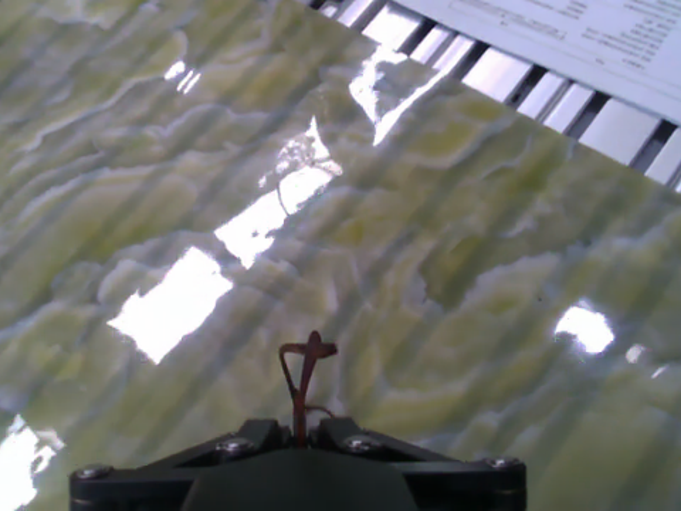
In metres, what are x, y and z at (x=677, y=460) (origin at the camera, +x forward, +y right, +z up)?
(0.302, 0.153, -0.093)

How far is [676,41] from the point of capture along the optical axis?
38.8cm

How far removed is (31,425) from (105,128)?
199 mm

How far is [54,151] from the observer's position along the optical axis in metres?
0.434

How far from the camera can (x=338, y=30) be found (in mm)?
435

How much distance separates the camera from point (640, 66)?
0.385m

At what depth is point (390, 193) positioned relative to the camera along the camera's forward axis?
0.378 metres

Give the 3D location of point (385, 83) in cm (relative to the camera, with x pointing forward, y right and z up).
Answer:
(41.1, 2.8, 11.0)

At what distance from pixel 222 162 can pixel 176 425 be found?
16.4 centimetres

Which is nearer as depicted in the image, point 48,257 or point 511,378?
point 511,378

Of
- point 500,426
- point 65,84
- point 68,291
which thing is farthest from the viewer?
point 65,84

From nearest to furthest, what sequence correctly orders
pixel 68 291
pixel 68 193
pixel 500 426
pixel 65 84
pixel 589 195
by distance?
1. pixel 500 426
2. pixel 589 195
3. pixel 68 291
4. pixel 68 193
5. pixel 65 84

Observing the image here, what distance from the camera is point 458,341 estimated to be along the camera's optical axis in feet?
1.109

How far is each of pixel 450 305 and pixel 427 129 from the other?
0.113m

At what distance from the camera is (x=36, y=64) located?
471 millimetres

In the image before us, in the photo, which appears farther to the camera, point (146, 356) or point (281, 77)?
point (281, 77)

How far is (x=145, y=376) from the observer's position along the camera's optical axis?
1.175ft

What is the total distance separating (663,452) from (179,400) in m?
0.241

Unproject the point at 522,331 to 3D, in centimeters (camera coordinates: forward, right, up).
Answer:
(33.5, 9.3, -3.9)

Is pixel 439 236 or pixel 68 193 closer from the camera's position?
pixel 439 236

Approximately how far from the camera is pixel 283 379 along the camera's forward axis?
346mm

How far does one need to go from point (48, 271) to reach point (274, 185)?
152mm

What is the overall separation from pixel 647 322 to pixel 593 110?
13.0 cm
